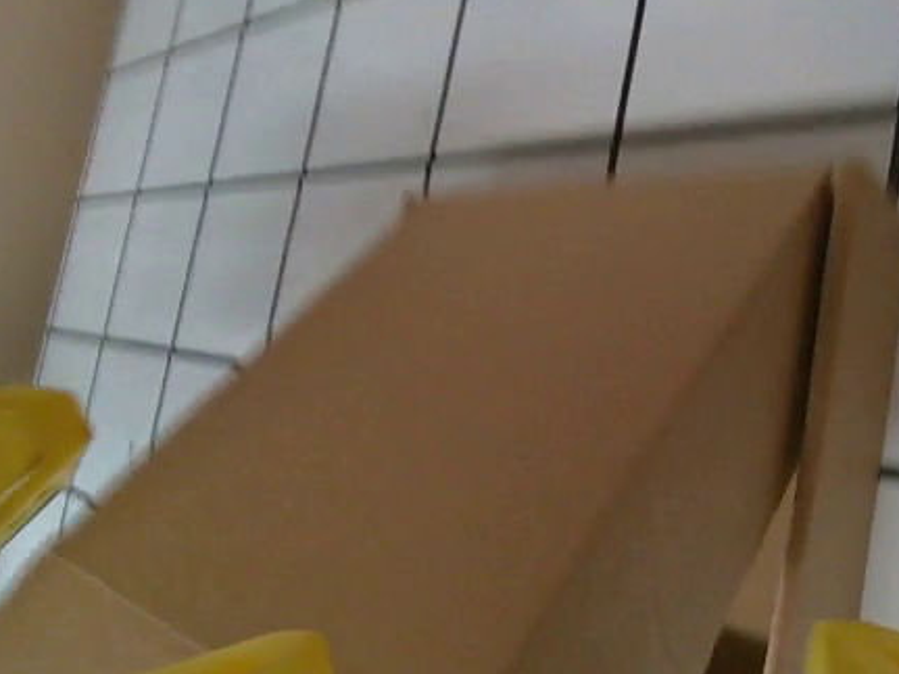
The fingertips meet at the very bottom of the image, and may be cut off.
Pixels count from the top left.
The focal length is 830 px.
Based on this wrist cam shot, is the box located at (505, 462) left of where the TCP is now? Yes or no?
Answer:
yes
Along the gripper's pointing direction, how far is the fingertip plane from the box located at (505, 462)?
Answer:
0.068 metres
